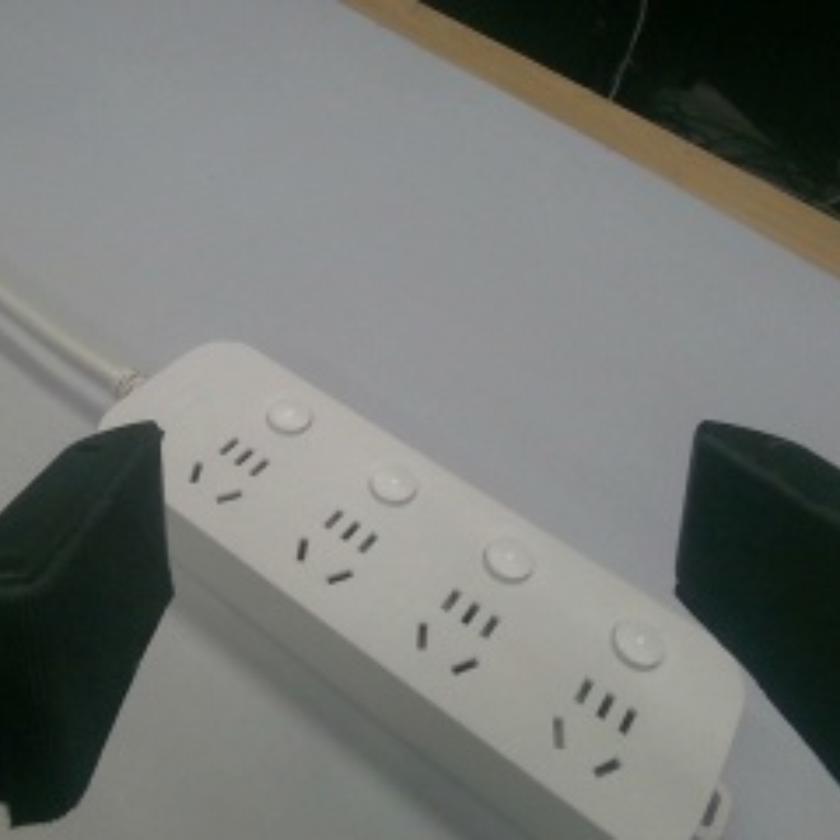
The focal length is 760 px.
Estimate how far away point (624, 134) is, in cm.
46.3
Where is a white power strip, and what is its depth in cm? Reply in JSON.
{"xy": [558, 691], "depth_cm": 19.7}
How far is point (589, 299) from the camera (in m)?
0.354
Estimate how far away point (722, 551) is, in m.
0.091
